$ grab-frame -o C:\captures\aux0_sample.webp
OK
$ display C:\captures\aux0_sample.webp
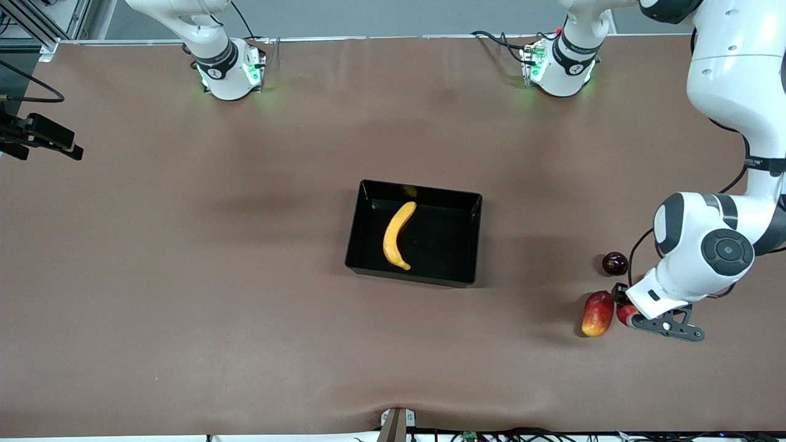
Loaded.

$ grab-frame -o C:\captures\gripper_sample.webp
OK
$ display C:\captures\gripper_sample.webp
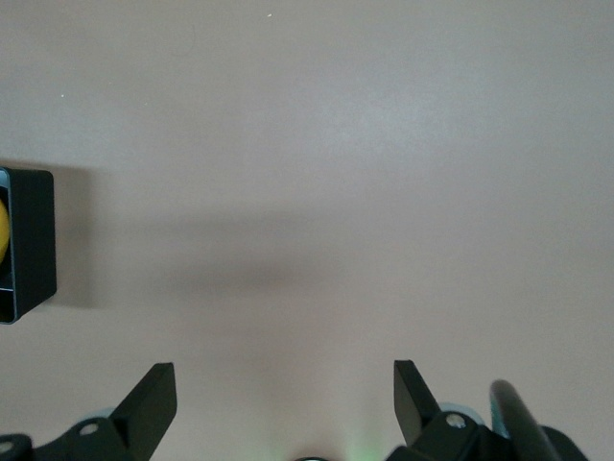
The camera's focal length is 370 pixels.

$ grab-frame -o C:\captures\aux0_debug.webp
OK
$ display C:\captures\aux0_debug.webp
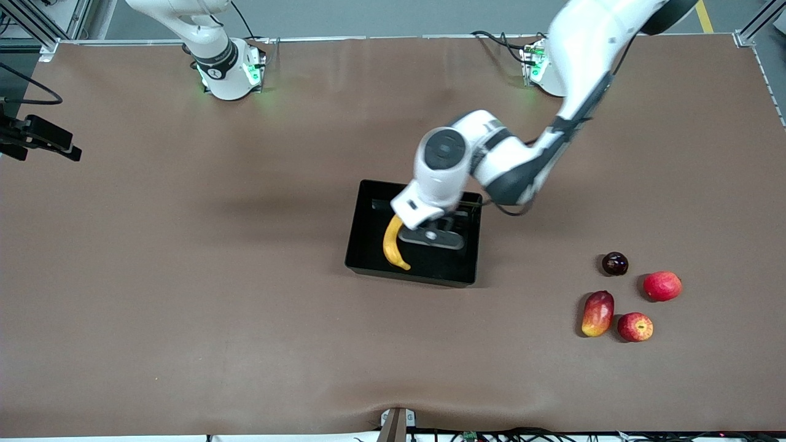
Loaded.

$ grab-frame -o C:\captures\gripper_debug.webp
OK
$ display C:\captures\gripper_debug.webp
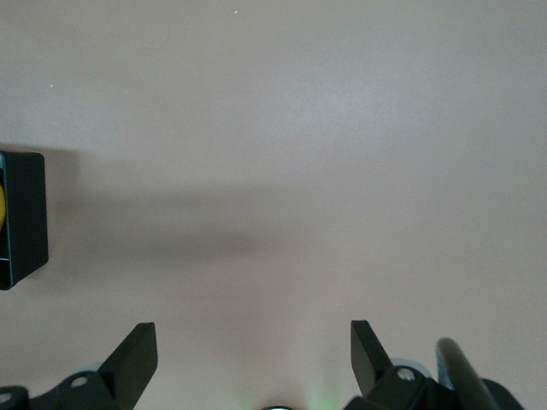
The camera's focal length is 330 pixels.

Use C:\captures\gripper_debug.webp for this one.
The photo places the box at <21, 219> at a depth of 0.563 meters.
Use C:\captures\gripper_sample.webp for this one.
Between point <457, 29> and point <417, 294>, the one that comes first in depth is point <457, 29>.
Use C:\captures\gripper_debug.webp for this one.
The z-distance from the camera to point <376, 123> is 0.587 meters.
